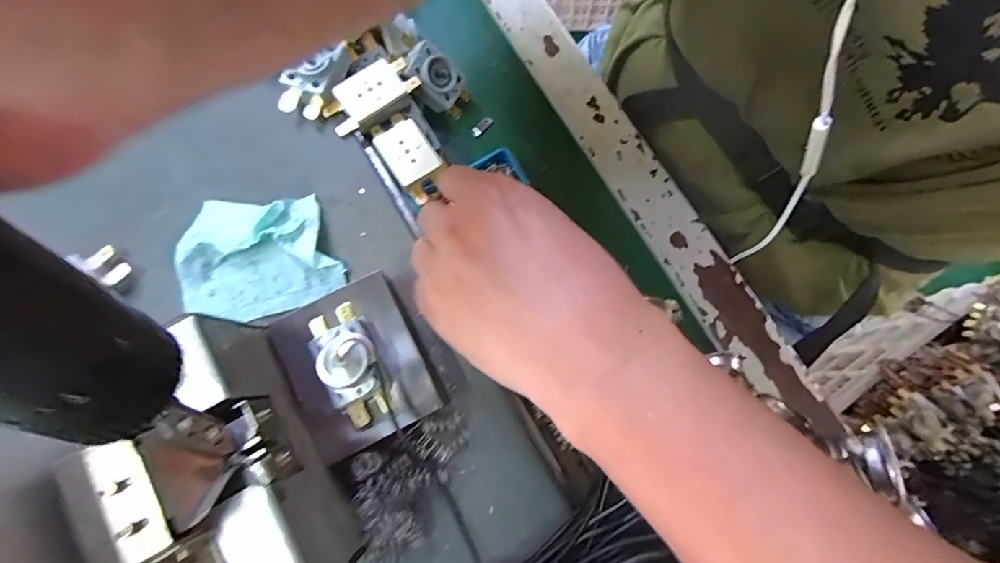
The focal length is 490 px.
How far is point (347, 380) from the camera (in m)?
0.254
